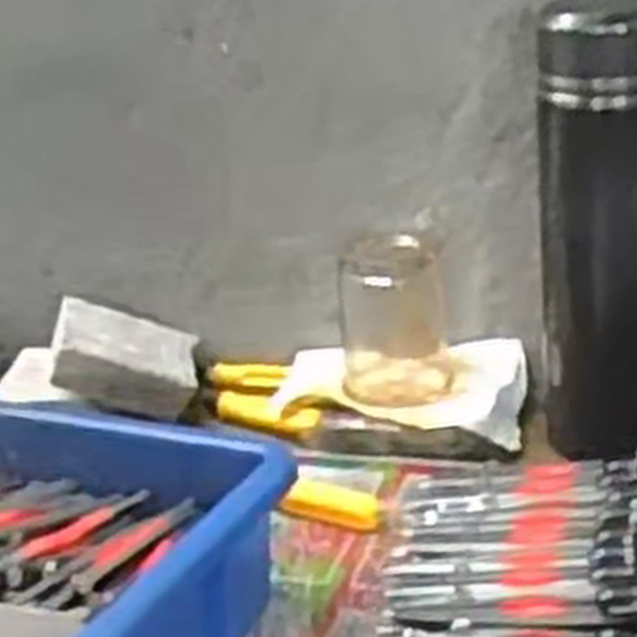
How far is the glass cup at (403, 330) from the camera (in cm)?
70.9
